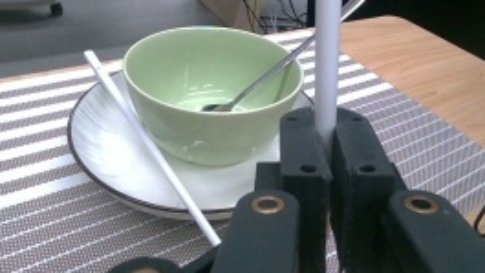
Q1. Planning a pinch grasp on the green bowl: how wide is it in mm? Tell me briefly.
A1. Edge to edge, the green bowl spans 101 mm.

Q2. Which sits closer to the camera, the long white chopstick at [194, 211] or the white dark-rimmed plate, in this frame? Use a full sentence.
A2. Of the long white chopstick at [194, 211] and the white dark-rimmed plate, the lower depth value goes to the long white chopstick.

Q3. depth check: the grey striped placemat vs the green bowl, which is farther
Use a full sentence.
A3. Out of the grey striped placemat and the green bowl, the one further from the camera is the green bowl.

